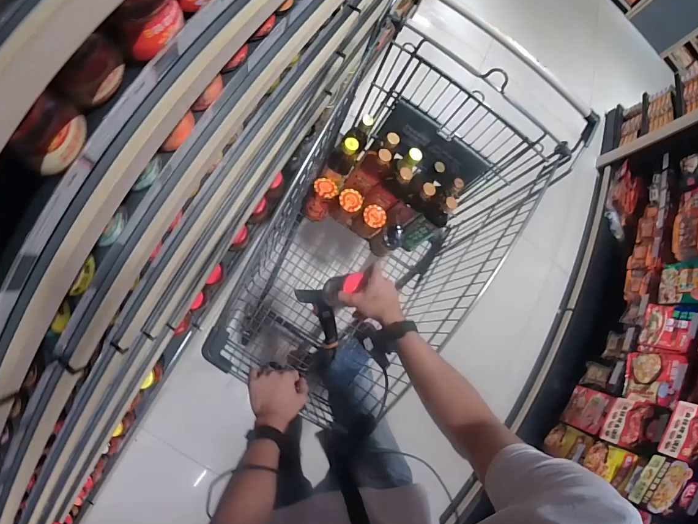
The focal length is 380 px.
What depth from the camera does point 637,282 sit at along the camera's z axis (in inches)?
55.51

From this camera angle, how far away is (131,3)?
202 mm

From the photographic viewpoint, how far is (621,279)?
1.67 metres

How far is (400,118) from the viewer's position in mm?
817

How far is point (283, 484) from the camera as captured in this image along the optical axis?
2.677ft

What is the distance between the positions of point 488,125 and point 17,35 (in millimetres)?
796

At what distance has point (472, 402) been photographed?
454mm

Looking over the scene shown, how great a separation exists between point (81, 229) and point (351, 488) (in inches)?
19.44

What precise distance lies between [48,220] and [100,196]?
2.09 inches

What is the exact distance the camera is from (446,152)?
0.84 m

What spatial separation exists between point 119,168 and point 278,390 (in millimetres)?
464

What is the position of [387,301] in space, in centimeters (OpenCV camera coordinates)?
(6.8, 6.8, 65.7)

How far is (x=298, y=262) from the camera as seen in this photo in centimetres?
97.8

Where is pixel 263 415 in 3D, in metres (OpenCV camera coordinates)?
(-0.137, 0.264, 0.592)

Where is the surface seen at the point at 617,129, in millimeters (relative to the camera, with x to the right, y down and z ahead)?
(1761, -762, 1856)

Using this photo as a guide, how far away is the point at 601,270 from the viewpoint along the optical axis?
66.61 inches
